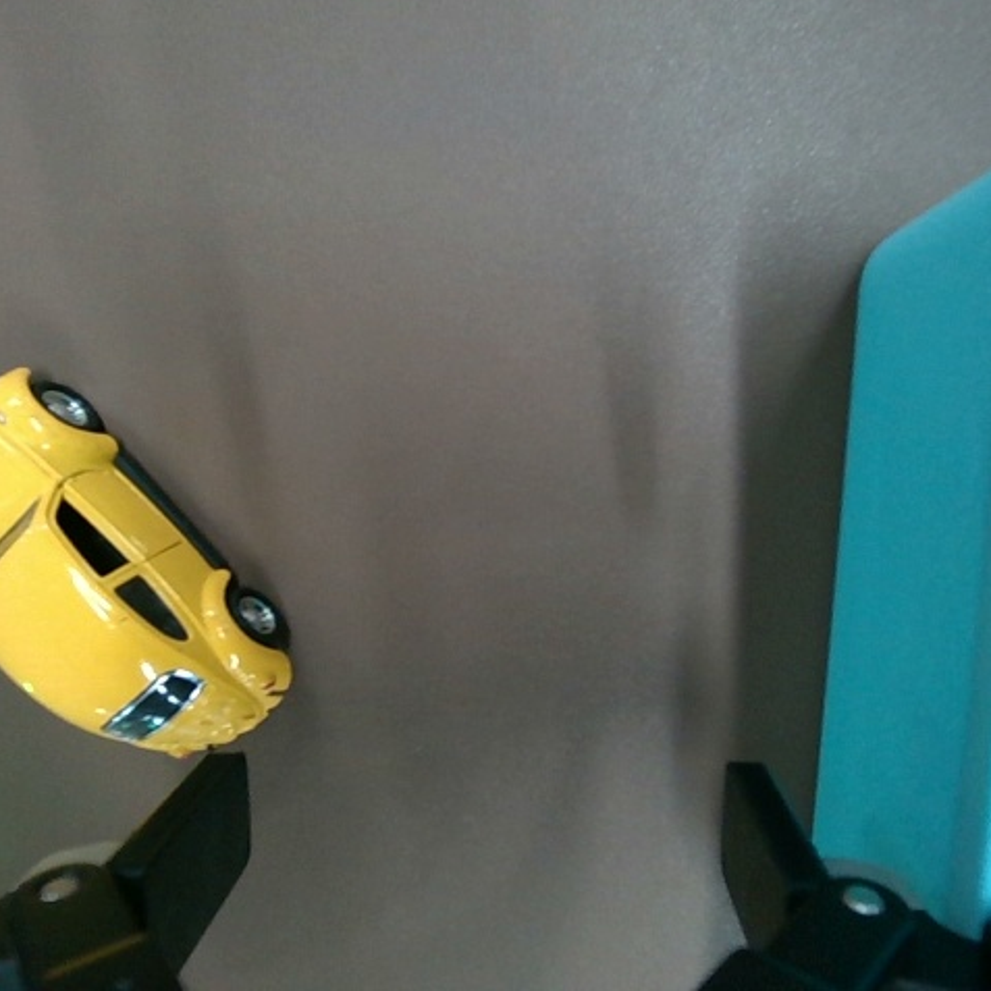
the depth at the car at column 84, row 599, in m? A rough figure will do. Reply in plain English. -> From where the picture was taken, the car at column 84, row 599 is about 0.18m away.
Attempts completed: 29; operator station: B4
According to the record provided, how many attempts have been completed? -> 29 attempts
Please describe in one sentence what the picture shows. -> A yellow toy car and a smooth teal object lie on a grey surface, with two black gripper fingers at the bottom of the view.
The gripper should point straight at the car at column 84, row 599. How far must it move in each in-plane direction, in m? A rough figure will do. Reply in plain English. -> Aiming the tool tip at the car at column 84, row 599 without moving forward requires 0.09m to the left and 0.04m up.
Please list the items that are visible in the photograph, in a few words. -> Yellow toy car, teal object, black gripper fingers
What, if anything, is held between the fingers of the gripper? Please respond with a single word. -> Nothing
